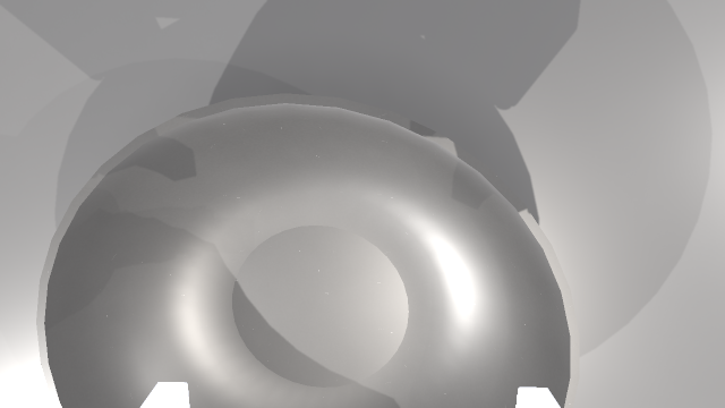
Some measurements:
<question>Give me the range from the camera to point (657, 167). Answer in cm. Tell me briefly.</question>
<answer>Roughly 21.0 cm.</answer>
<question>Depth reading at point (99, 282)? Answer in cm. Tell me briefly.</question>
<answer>20.9 cm.</answer>
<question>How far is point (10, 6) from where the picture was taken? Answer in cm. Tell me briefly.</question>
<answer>About 21.2 cm.</answer>
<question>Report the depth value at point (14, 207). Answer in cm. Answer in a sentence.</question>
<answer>That's 23.5 cm.</answer>
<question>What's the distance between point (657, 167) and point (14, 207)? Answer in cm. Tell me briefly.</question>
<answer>Looks like 27.1 cm.</answer>
